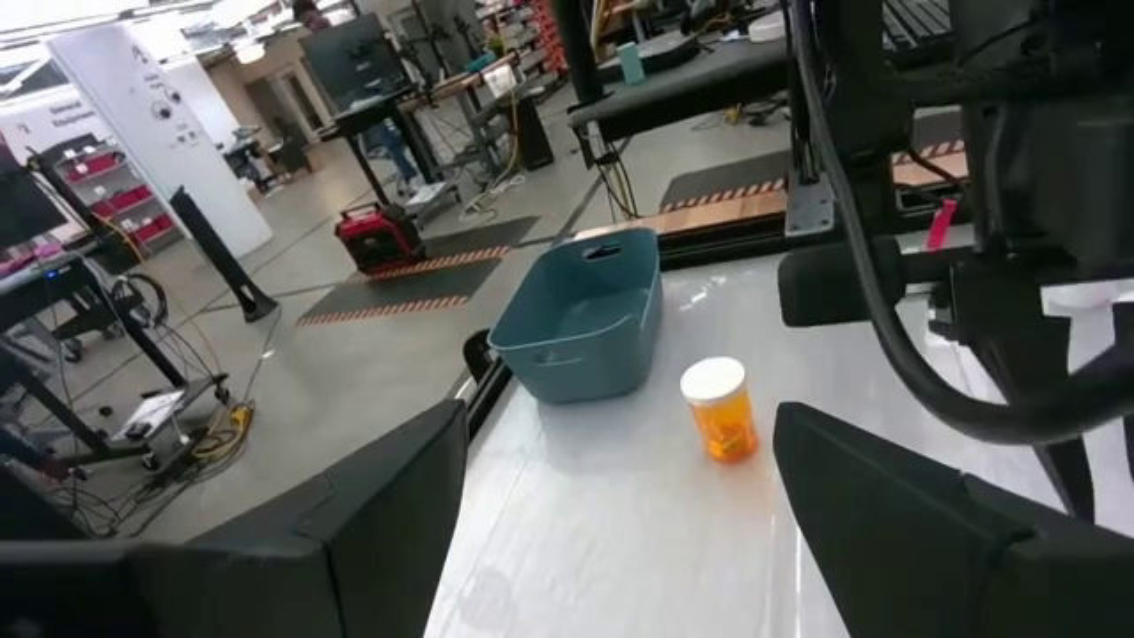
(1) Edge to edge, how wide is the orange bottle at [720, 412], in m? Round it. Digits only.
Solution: 0.04
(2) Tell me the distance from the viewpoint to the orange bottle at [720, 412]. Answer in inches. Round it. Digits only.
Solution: 15
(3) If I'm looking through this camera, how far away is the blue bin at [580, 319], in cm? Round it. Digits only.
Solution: 66
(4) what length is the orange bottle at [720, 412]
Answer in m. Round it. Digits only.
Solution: 0.08
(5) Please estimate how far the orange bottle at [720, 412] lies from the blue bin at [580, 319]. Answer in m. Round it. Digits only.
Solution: 0.29
